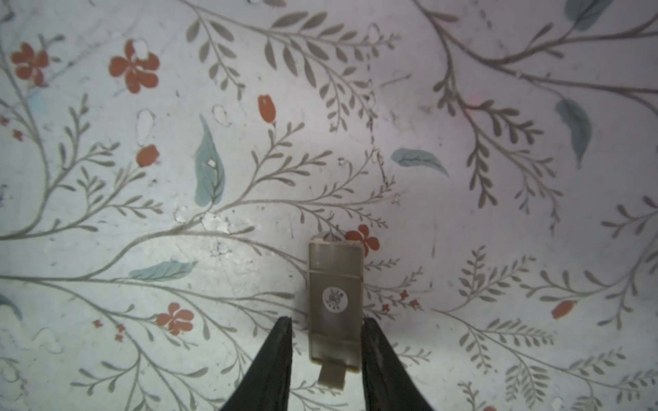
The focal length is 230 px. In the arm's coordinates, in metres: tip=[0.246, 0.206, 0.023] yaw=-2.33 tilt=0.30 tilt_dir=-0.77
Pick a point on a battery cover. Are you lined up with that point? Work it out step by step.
Battery cover: pixel (334, 299)
Spot straight below the gripper: (323, 328)
Gap right in the picture ≈ 0.005 m
Gap up in the picture ≈ 0.011 m
Picture right, in the arm's axes = (cos(yaw), sin(yaw)) = (cos(-2.33), sin(-2.33)) = (-0.688, -0.725)
Picture up, in the arm's axes = (-sin(yaw), cos(yaw)) = (0.725, -0.688)
Move = gap right × picture right + gap up × picture up = 0.005 × (-0.688, -0.725) + 0.011 × (0.725, -0.688) = (0.005, -0.011) m
Goal = tip + move = (0.246, 0.206) + (0.005, -0.011) = (0.251, 0.195) m
Length of the move = √(0.005² + (-0.011)²) = 0.012 m
Lined up (within 0.02 m)? 0.012 < 0.02, so yes
